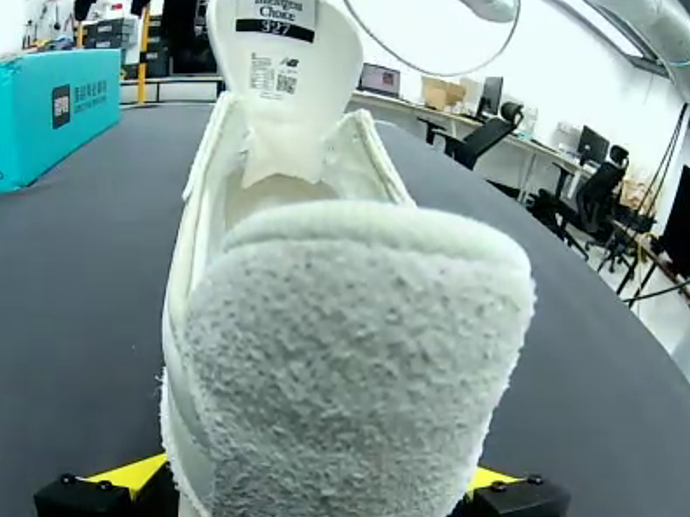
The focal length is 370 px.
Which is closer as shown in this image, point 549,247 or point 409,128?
point 549,247

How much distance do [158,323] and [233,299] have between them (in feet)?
0.484

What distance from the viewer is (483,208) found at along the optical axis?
0.470 meters

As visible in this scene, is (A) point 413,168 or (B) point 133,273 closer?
(B) point 133,273

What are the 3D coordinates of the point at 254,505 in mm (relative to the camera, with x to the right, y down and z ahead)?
(-16, 46, 56)

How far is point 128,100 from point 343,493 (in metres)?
3.507

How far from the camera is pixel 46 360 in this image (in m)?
0.130

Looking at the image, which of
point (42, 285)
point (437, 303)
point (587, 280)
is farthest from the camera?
point (587, 280)

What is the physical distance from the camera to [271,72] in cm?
14.5

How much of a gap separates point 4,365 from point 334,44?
8.56 inches

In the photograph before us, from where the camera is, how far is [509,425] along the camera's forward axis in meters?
0.162

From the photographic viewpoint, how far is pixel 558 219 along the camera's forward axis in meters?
3.192

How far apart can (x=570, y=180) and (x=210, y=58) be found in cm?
353.2

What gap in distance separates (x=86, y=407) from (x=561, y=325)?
1.050 ft

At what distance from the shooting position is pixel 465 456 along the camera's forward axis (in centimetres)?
5.8

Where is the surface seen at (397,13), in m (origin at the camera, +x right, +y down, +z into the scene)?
(0.527, -2.235, 2.777)

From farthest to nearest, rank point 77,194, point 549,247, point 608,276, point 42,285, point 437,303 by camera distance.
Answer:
point 608,276, point 549,247, point 77,194, point 42,285, point 437,303

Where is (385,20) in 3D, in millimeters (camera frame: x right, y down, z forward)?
(413, -2151, 2795)

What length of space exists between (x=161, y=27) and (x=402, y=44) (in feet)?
6.698

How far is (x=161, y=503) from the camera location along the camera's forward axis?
7.0cm

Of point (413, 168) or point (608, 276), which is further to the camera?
point (608, 276)

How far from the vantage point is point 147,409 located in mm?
127

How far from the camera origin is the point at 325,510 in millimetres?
56
